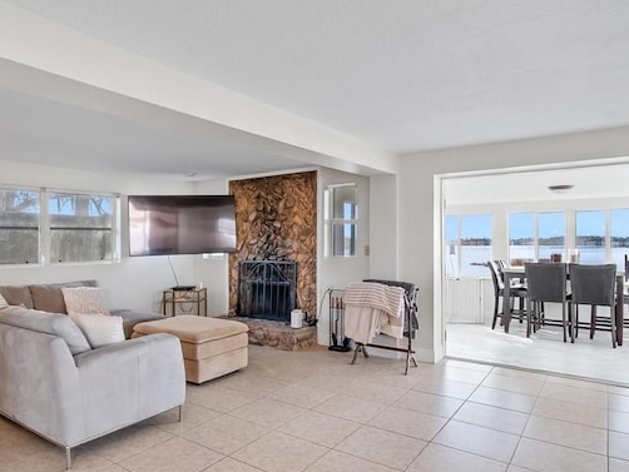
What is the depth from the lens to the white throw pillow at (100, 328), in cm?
307.4
